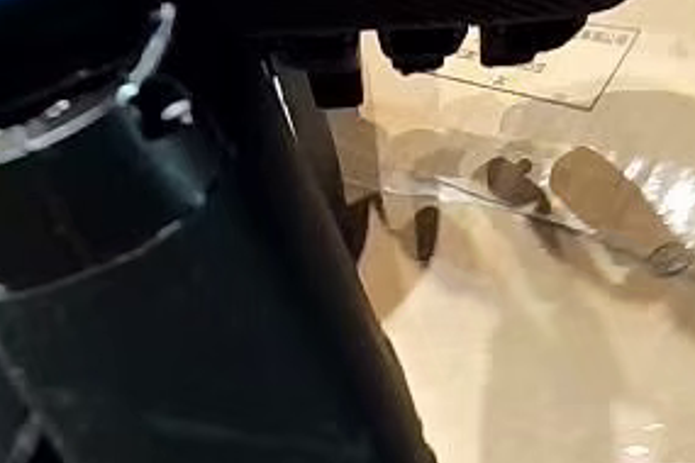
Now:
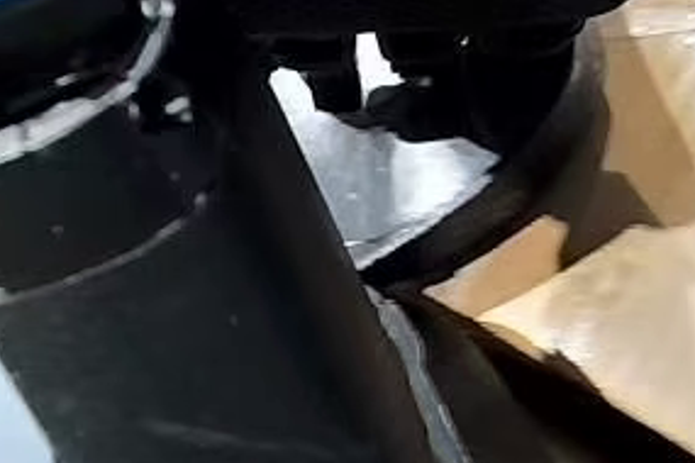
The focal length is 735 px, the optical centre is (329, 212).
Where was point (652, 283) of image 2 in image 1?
hidden
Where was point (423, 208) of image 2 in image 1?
hidden
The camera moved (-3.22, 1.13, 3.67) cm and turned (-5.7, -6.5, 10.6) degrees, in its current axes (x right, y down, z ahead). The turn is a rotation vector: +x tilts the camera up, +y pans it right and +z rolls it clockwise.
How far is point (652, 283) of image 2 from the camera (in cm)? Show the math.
Same point in image 1: hidden, so can't triangulate
Depth ~ 17.4 cm
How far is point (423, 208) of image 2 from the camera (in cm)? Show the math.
Same point in image 1: hidden, so can't triangulate
Depth ~ 17.1 cm
